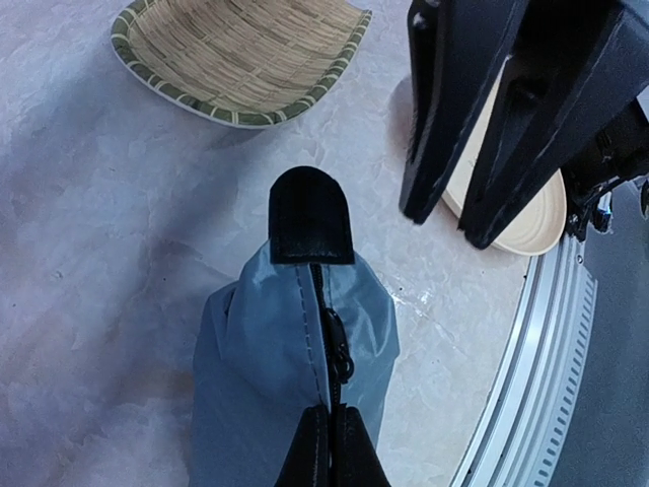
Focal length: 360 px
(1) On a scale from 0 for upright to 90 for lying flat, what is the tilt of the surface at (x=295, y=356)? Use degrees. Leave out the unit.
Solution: 42
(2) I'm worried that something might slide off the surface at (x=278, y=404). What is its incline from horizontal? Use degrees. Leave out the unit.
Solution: 67
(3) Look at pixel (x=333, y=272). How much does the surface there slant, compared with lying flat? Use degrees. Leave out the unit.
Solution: 8
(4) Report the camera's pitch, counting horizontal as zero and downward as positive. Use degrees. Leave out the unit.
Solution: 63
